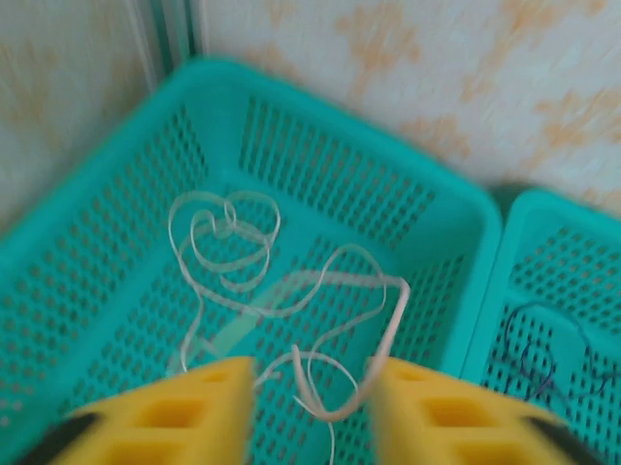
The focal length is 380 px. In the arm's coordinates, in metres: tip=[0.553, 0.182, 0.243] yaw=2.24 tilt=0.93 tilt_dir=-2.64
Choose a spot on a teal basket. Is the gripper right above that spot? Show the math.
Teal basket: at (320, 174)
Spot straight below the gripper: (252, 405)
Error right in the picture ≈ 0.045 m
Error up in the picture ≈ 0.179 m
Picture right, in the arm's axes = (cos(yaw), sin(yaw)) = (cos(2.24), sin(2.24)) = (-0.620, 0.784)
Picture up, in the arm's axes = (-sin(yaw), cos(yaw)) = (-0.784, -0.620)
Move = error right · picture right + error up · picture up = 0.045 · (-0.620, 0.784) + 0.179 · (-0.784, -0.620) = (-0.168, -0.076) m
Target = tip + move = (0.553, 0.182) + (-0.168, -0.076) = (0.385, 0.106) m
Distance to move = √((-0.168)² + (-0.076)²) = 0.184 m
Lined up (within 0.02 m)? 0.184 ≥ 0.02, so no
